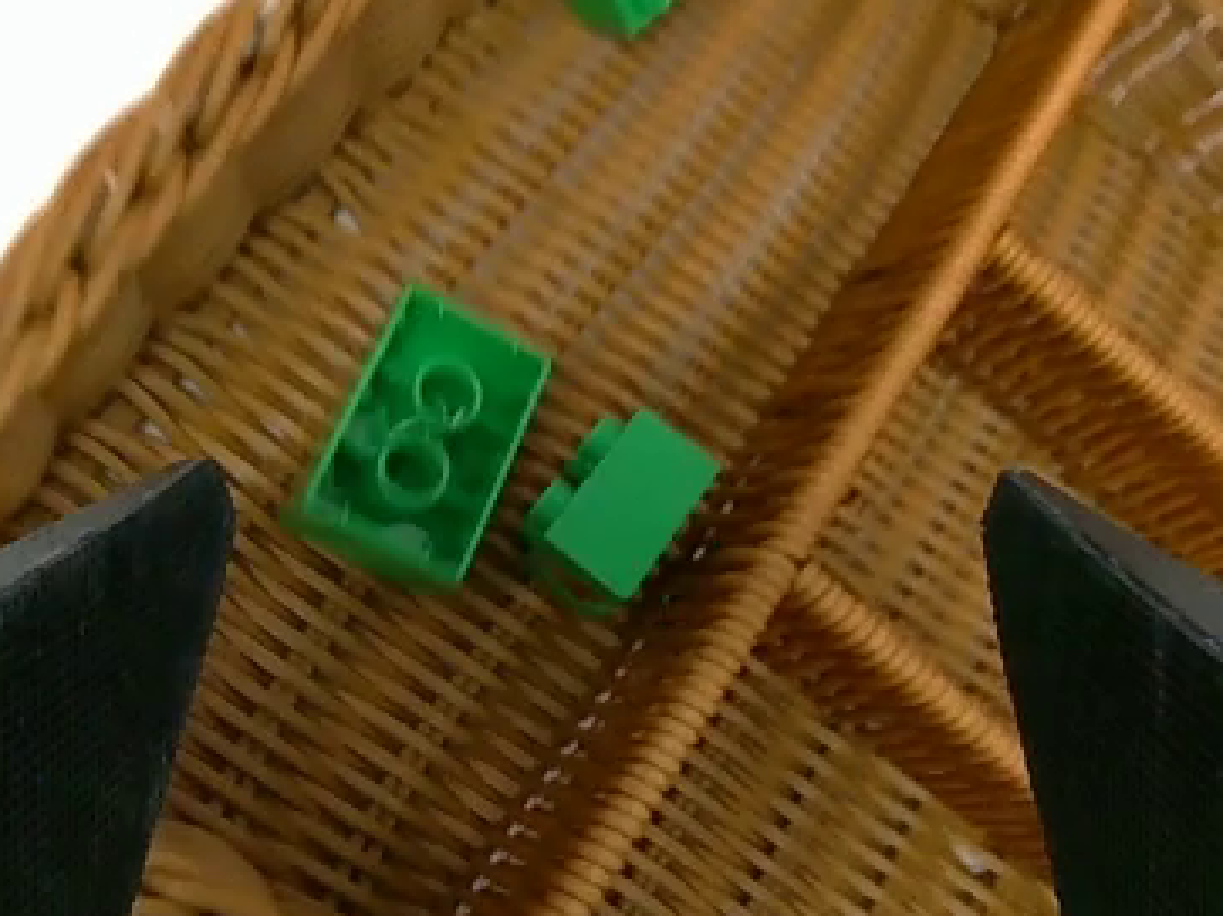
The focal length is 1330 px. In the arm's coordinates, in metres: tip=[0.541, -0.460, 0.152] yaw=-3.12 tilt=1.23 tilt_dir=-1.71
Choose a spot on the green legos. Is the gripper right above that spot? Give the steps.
Green legos: pixel (423, 444)
Spot straight below the gripper: (396, 594)
Offset right in the image ≈ 0.001 m
Offset up in the image ≈ 0.025 m
Image right, in the arm's axes = (cos(yaw), sin(yaw)) = (cos(-3.12), sin(-3.12)) = (-1.000, -0.022)
Image up, in the arm's axes = (-sin(yaw), cos(yaw)) = (0.022, -1.000)
Move = offset right × image right + offset up × image up = 0.001 × (-1.000, -0.022) + 0.025 × (0.022, -1.000) = (0.000, -0.025) m
New position = tip + move = (0.541, -0.460) + (0.000, -0.025) = (0.541, -0.485) m
Distance to move = √(0.000² + (-0.025)²) = 0.025 m
Lined up (within 0.02 m)? 0.025 ≥ 0.02, so no
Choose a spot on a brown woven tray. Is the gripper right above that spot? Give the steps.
Brown woven tray: pixel (153, 174)
Spot straight below the gripper: (396, 594)
Offset right in the image ≈ -0.051 m
Offset up in the image ≈ 0.055 m
Image right, in the arm's axes = (cos(yaw), sin(yaw)) = (cos(-3.12), sin(-3.12)) = (-1.000, -0.022)
Image up, in the arm's axes = (-sin(yaw), cos(yaw)) = (0.022, -1.000)
Move = offset right × image right + offset up × image up = -0.051 × (-1.000, -0.022) + 0.055 × (0.022, -1.000) = (0.052, -0.054) m
New position = tip + move = (0.541, -0.460) + (0.052, -0.054) = (0.593, -0.514) m
Distance to move = √(0.052² + (-0.054)²) = 0.075 m
Lined up (within 0.02 m)? 0.075 ≥ 0.02, so no
